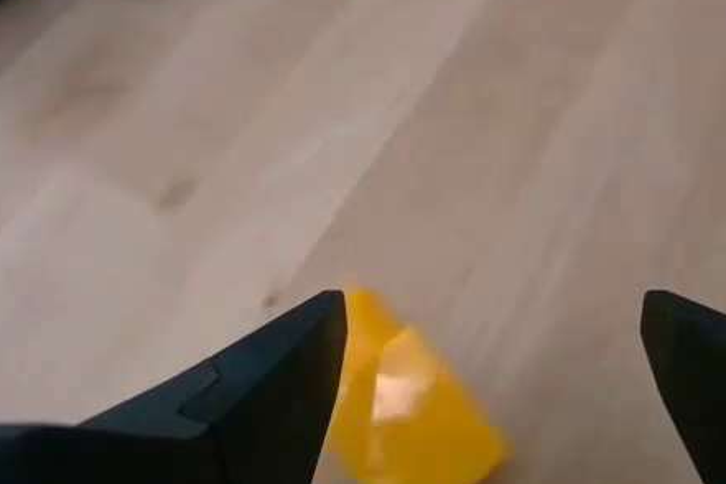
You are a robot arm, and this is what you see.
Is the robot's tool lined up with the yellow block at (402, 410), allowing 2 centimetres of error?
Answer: No
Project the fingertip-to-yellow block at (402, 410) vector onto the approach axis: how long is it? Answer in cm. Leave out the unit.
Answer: 1.1
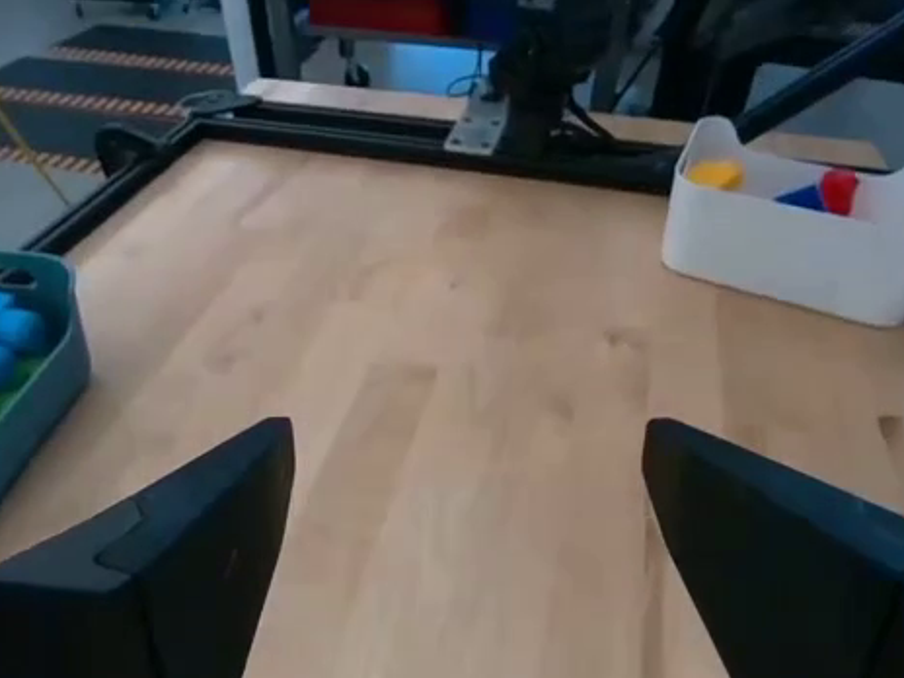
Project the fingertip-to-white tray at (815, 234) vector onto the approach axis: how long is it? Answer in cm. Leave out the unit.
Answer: 34.3
